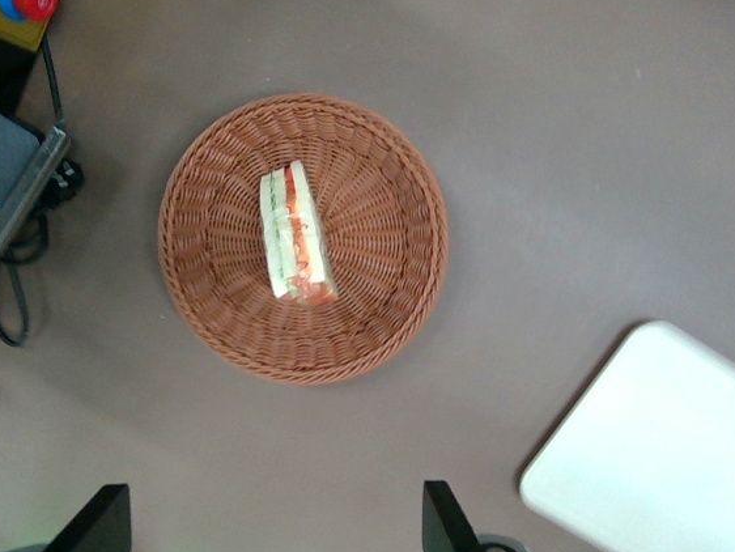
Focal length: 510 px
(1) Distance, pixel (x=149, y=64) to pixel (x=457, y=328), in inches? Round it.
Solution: 17 in
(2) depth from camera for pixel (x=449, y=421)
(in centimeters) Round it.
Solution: 60 cm
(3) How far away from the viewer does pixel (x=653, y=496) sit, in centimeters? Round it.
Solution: 62 cm
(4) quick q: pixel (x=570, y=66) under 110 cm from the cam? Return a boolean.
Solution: true
